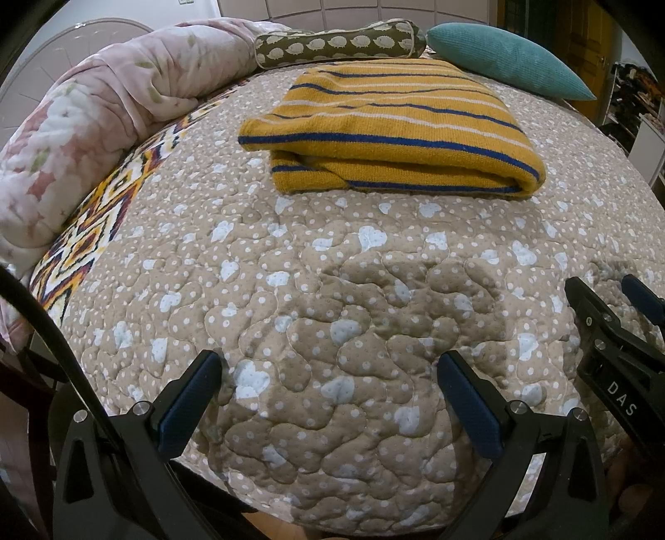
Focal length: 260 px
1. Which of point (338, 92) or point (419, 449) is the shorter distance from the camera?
Point (419, 449)
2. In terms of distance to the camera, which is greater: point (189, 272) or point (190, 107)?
Point (190, 107)
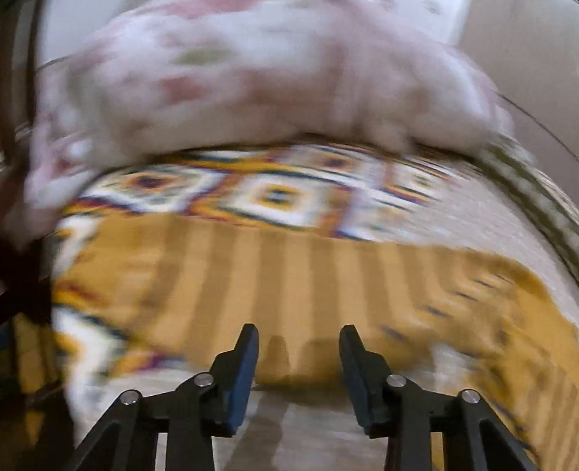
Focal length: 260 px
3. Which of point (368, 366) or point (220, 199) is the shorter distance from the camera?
Point (368, 366)
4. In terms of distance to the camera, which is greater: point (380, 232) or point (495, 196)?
Point (495, 196)
